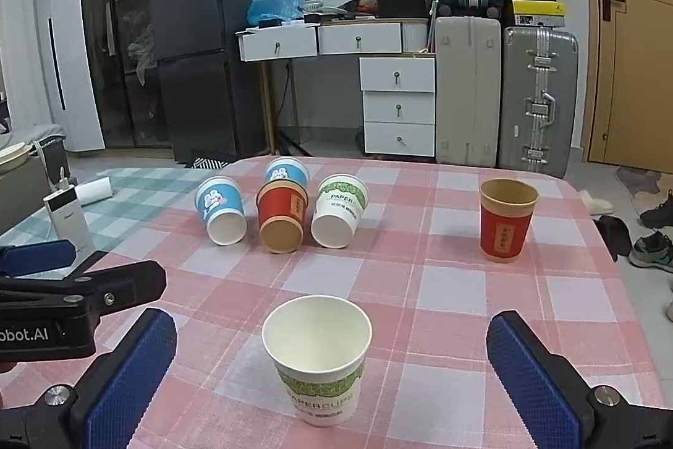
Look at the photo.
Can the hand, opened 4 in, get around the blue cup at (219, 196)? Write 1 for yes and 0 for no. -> 1
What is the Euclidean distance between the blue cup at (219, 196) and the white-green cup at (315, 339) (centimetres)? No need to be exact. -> 30 cm
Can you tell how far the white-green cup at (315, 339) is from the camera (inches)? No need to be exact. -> 11 in
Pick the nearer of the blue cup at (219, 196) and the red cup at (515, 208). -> the red cup
